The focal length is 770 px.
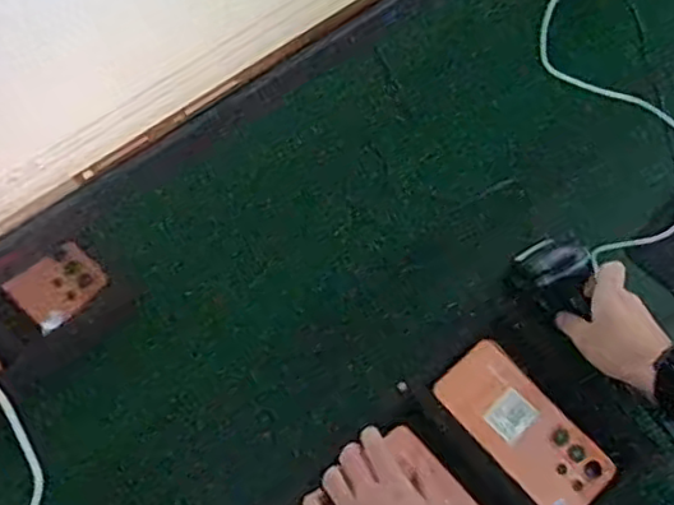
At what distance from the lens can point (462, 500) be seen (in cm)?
68.2

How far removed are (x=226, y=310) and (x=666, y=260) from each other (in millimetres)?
445

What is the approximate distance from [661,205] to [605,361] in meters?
0.14

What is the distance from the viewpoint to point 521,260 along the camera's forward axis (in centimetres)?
73.1

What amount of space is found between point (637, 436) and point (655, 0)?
0.49m

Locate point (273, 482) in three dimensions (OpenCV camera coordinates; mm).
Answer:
(-59, 222, 757)

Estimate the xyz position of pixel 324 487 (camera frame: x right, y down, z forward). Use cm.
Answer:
(-0.8, 19.5, 64.8)

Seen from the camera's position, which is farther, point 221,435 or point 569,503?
point 221,435

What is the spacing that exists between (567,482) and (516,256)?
21.1cm

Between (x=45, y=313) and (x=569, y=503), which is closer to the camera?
(x=569, y=503)

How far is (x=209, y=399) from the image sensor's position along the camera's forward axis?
2.532ft

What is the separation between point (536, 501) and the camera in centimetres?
67.5

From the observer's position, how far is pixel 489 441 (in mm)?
694

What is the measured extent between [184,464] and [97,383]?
0.11 meters

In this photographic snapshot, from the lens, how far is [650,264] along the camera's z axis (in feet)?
2.50

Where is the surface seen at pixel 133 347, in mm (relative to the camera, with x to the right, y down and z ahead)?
(-196, 92, 775)

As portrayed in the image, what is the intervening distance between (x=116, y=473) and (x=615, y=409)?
0.47 metres

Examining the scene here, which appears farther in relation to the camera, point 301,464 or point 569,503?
point 301,464

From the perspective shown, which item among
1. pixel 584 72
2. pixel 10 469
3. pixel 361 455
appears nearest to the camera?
pixel 361 455

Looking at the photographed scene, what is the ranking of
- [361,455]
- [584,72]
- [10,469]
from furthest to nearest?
[584,72] → [10,469] → [361,455]

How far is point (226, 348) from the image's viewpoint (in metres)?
0.78

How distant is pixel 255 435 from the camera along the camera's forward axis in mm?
765

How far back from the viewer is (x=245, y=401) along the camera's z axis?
0.77 metres
